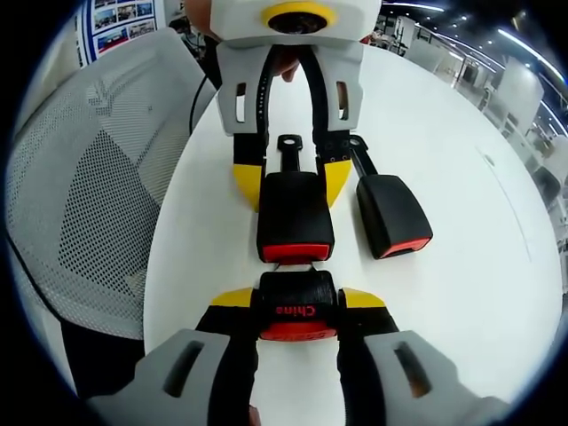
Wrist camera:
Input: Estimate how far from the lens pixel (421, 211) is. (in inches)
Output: 5.1
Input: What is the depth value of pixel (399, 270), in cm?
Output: 13.4
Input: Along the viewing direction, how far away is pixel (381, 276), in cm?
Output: 13.1
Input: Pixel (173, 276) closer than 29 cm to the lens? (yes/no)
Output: Yes
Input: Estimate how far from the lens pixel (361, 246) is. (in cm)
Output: 14.6
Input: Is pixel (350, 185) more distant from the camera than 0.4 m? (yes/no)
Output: No
